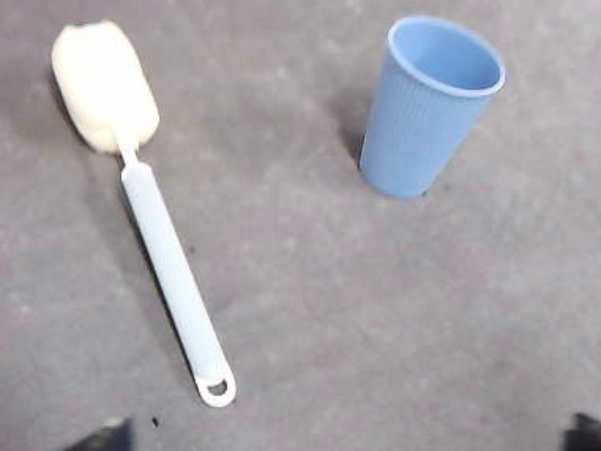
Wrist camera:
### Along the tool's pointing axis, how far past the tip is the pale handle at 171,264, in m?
0.268 m

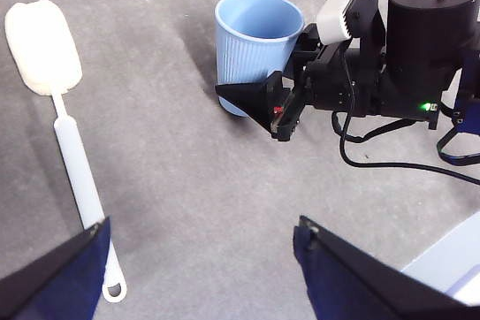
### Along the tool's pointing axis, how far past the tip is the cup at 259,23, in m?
0.323 m

